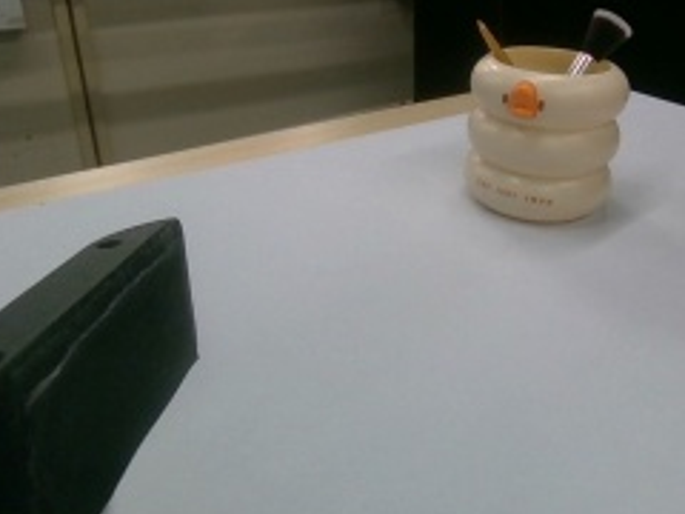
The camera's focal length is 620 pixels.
Let's figure out how wide the cup near (540, 118) is. Answer in cm. approximately 9.5 centimeters
